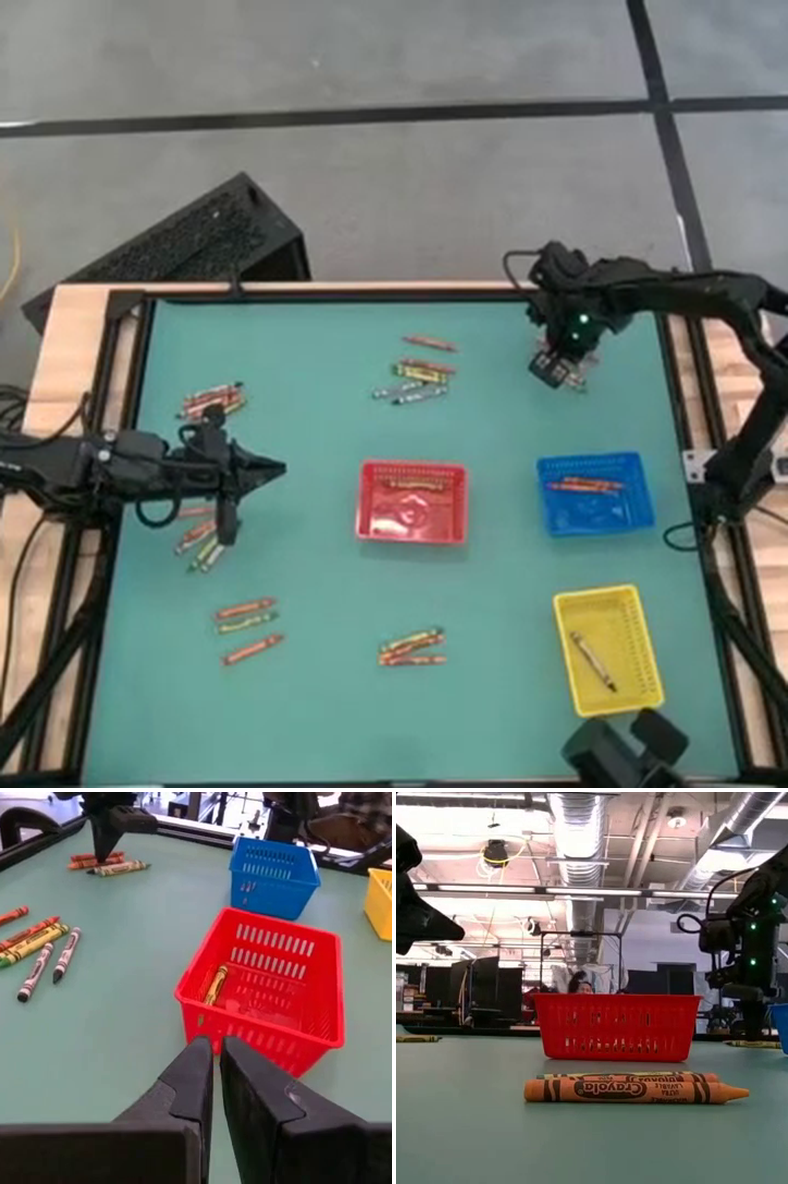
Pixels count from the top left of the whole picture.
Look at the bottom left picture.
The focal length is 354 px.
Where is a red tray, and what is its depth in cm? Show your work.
Pixel: (268, 1027)
Endpoints: (187, 968), (345, 1014)
Size in the image = √((345 - 187)² + (1014 - 968)²) = 165 px
Real size ≈ 11.6 cm
Depth = focal length × real size / size in the image = 354 × 11.6 / 165 = 24.9 cm
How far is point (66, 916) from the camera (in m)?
0.43
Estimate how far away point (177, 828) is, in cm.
70.1
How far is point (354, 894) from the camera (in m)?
0.58
